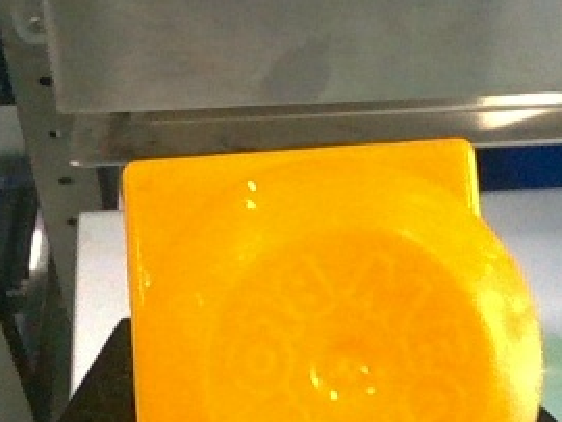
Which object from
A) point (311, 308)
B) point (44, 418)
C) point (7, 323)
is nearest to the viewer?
point (311, 308)

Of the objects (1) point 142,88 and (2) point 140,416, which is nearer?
(2) point 140,416

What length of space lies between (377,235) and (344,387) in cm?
1.2

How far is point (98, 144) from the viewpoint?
1.262ft

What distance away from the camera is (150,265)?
0.07 m

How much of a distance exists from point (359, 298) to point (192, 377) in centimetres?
1.4

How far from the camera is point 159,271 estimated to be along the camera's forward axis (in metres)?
0.07

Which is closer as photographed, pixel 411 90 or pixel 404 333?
pixel 404 333

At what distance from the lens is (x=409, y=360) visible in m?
0.07

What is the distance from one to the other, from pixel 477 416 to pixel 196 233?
0.086 ft

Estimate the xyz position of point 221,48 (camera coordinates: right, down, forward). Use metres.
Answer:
(-0.025, -0.068, 0.346)

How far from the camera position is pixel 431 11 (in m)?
0.34

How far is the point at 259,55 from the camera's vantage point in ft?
1.15

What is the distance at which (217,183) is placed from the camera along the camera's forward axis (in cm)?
7.4

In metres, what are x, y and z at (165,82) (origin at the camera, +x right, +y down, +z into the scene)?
(-0.050, -0.056, 0.353)

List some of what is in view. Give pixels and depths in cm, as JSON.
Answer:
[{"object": "yellow block", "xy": [331, 354], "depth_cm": 6.6}]

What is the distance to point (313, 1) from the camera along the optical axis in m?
0.33

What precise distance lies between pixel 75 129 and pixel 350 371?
33.7 cm
